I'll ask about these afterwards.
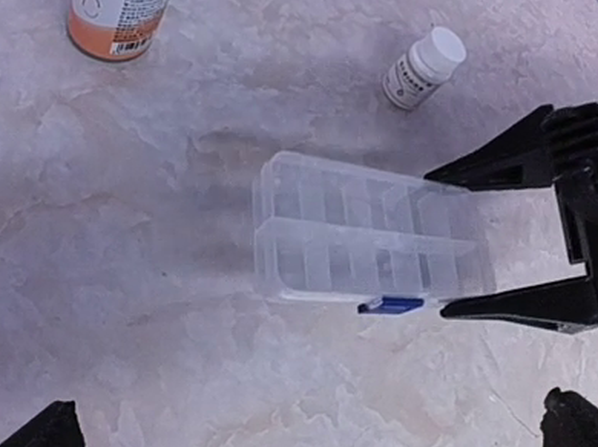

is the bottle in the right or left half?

Right.

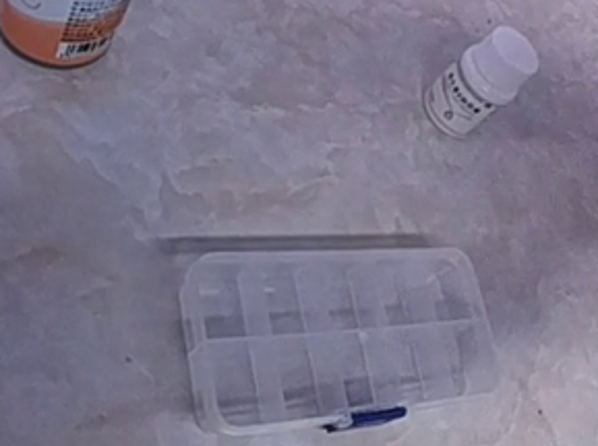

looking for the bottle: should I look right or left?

Right.

